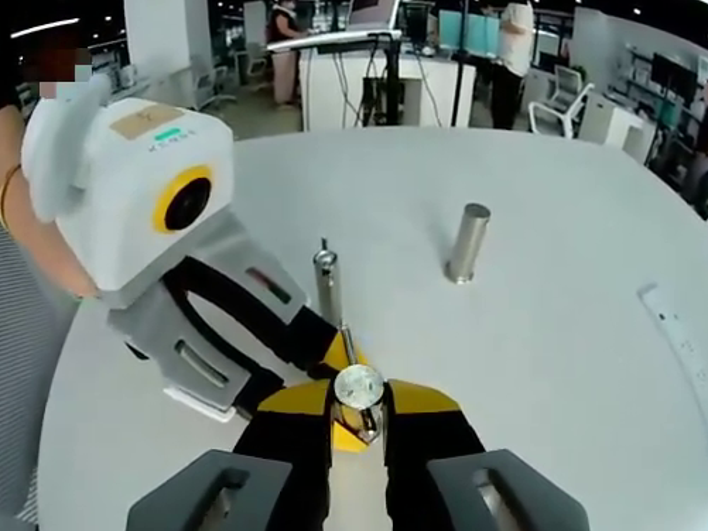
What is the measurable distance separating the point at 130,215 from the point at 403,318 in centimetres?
17.9

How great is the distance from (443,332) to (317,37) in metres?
0.520

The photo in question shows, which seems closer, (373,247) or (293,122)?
(373,247)

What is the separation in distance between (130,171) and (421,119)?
2087 millimetres

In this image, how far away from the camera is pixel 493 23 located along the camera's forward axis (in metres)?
1.110

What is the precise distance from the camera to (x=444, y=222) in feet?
0.951

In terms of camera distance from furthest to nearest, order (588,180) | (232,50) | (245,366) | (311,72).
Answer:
1. (232,50)
2. (311,72)
3. (588,180)
4. (245,366)

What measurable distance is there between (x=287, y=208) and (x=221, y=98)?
174.10 inches

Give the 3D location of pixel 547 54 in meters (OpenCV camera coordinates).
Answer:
(3.531, -3.686, 3.502)

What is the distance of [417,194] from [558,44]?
6.069 meters

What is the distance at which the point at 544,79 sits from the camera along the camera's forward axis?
8.892ft

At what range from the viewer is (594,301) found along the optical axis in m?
0.210

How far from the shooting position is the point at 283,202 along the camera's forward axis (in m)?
0.316

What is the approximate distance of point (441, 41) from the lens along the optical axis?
1.322 meters

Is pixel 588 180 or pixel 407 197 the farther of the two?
pixel 588 180

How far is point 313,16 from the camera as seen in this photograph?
3.519 metres

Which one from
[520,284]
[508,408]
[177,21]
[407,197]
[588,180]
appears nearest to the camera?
[508,408]

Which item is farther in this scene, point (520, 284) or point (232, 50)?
point (232, 50)

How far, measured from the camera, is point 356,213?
0.981 ft

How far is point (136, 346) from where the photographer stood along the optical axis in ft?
0.307

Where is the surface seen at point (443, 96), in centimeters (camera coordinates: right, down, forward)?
(60.0, -110.5, 169.6)

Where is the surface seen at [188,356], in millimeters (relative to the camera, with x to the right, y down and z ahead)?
(-67, 38, 105)

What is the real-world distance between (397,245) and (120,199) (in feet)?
0.746
